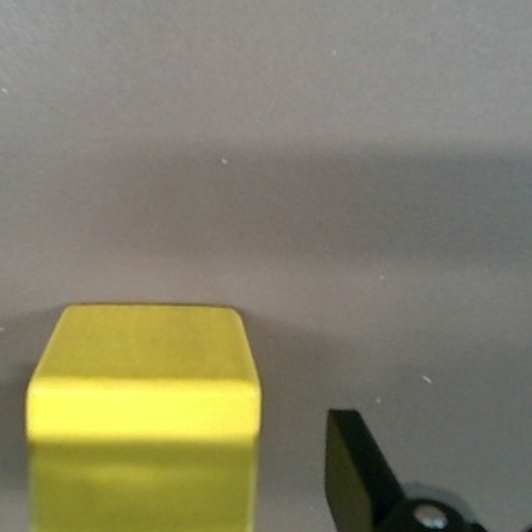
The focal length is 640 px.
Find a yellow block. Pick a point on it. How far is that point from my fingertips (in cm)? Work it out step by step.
Where the fingertips would meet: at (148, 425), depth: about 16.4 cm
Yellow block: at (144, 392), depth: about 13.7 cm
Ahead = object depth - fingertip depth = 13.7 - 16.4 = -2.7 cm
Right of the fingertips: about 0.1 cm
Down from the fingertips: about -1.7 cm
Total distance = sqrt(ahead^2 + right^2 + down^2) = sqrt((-2.7)^2 + 0.1^2 + (-1.7)^2) = 3.2 cm
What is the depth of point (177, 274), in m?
0.180
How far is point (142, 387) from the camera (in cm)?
13.8
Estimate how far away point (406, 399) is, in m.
0.188
